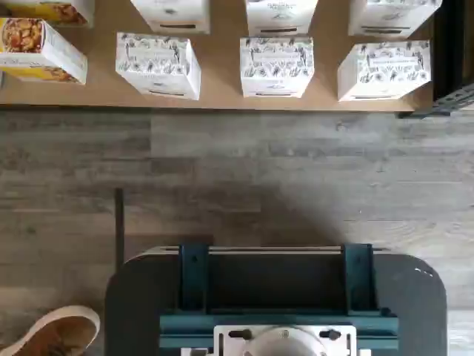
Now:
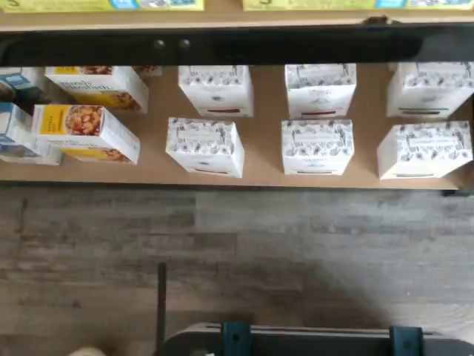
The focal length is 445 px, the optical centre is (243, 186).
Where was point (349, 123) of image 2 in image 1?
[310, 41]
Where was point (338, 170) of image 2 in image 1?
[297, 93]
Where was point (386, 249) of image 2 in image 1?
[342, 171]
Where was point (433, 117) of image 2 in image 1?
[395, 36]
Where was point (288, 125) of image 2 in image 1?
[247, 43]
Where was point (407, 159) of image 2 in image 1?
[367, 80]
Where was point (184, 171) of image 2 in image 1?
[137, 93]
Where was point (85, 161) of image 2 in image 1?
[28, 81]
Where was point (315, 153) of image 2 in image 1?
[274, 73]
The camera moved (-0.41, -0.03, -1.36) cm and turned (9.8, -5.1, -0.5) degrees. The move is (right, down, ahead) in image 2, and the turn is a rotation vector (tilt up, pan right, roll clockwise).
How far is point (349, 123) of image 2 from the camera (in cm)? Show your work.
Same point in image 1: (310, 41)
Lens distortion: small
Without the rotation = (310, 41) rotated by (-9.8, 5.1, 0.5) degrees = (349, 121)
Shift in y = 121 − 123 = -2 px, too small to triangulate
Depth by eye ≈ 77.6 cm
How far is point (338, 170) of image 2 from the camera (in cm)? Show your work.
Same point in image 1: (297, 93)
Lens distortion: small
Without the rotation = (297, 93) rotated by (-9.8, 5.1, 0.5) degrees = (337, 170)
Shift in x = 337 − 338 = -1 px, too small to triangulate
Depth by eye ≈ 89.6 cm
